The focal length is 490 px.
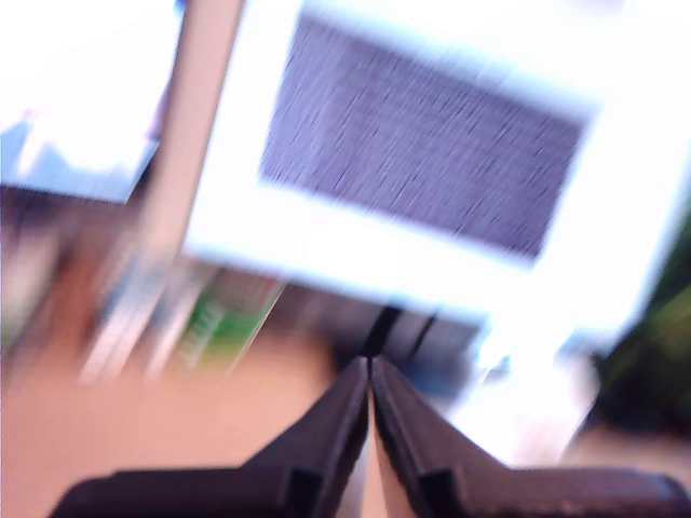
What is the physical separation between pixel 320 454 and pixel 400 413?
0.021 m

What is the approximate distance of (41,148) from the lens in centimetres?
47.0

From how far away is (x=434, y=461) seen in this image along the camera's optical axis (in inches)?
3.16

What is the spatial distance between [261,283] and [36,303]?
22.4 cm

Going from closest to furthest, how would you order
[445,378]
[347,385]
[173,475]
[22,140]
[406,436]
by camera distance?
[173,475]
[406,436]
[347,385]
[22,140]
[445,378]

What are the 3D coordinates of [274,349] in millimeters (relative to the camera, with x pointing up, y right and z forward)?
(-92, -95, 561)

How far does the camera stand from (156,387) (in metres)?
0.487

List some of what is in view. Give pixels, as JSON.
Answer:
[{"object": "monitor", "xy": [432, 183]}]

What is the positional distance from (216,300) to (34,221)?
19.4cm

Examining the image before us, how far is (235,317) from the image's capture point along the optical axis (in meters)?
0.527

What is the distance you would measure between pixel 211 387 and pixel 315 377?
11.4 centimetres

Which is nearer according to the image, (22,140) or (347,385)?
(347,385)

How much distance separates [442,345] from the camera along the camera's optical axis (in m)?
0.609

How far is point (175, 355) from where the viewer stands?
511 millimetres

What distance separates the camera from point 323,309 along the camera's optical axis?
555 mm

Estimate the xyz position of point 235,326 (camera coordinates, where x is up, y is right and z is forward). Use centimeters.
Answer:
(-6.2, -13.2, 52.9)

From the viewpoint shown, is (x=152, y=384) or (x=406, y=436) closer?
(x=406, y=436)

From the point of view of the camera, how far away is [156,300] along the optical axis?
1.628 feet
